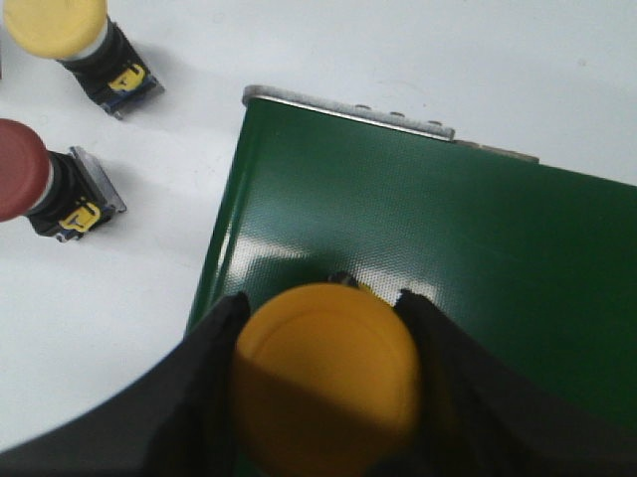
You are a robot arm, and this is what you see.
Measured from the camera, the farther of point (36, 214) and point (9, 363) is point (9, 363).
Comparing point (260, 286) with point (313, 309), the object at greater depth is point (260, 286).
In camera coordinates, point (280, 48) has a depth of 261 mm.
Of point (229, 118) and point (313, 460), the shallower in depth is point (313, 460).
